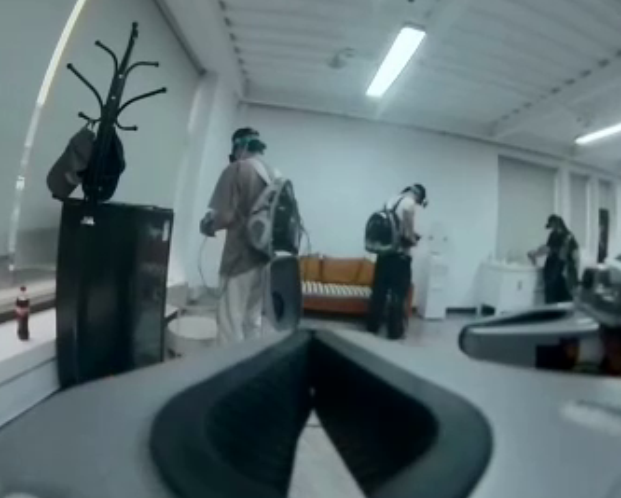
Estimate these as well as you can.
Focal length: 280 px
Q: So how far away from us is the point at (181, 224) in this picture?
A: 249.4 centimetres.
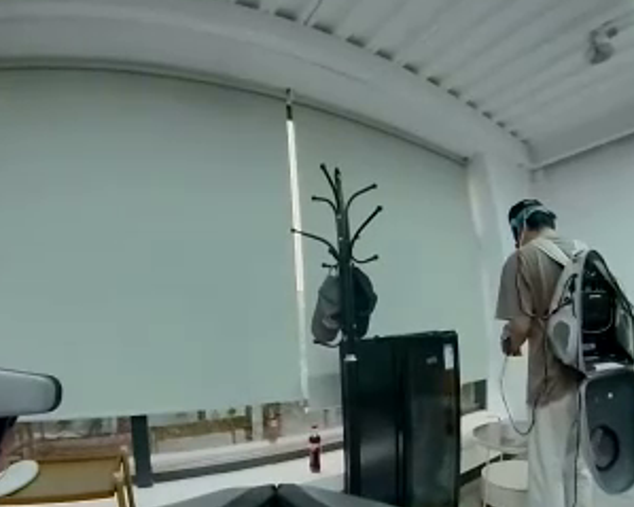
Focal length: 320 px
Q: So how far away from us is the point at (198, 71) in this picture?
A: 171.3 centimetres.
